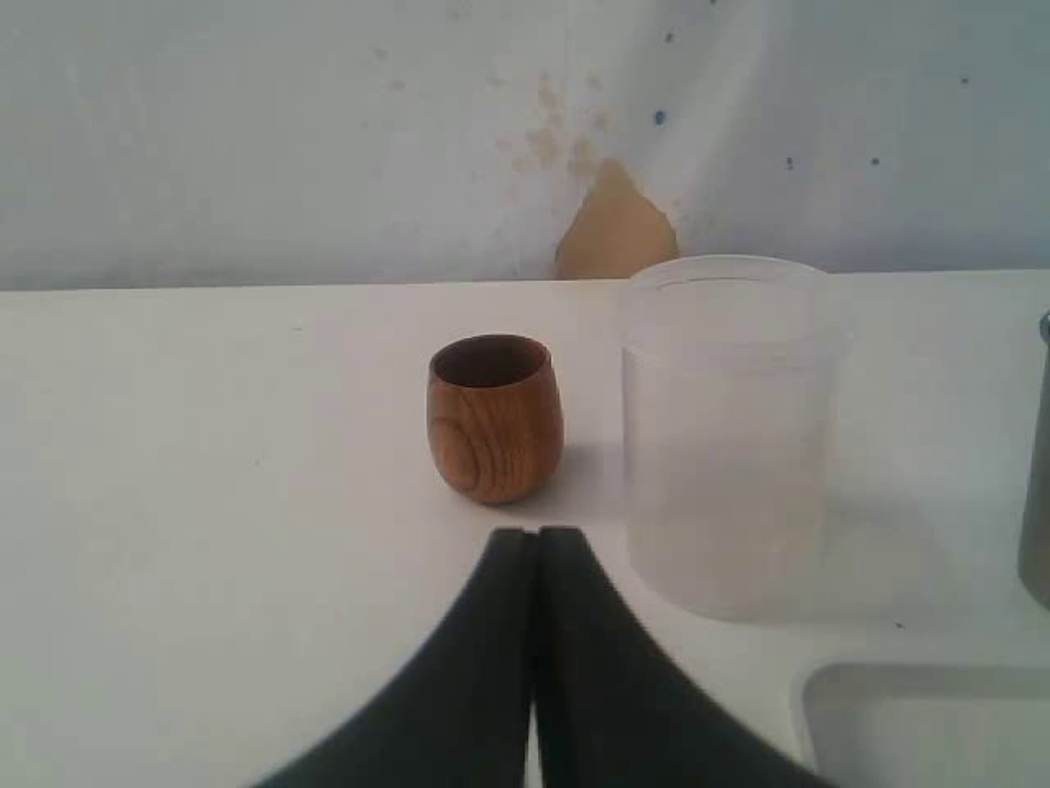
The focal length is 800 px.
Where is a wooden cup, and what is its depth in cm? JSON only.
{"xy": [496, 421], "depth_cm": 40.4}
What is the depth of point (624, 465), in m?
0.442
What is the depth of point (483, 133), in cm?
66.8
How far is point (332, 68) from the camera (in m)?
0.643
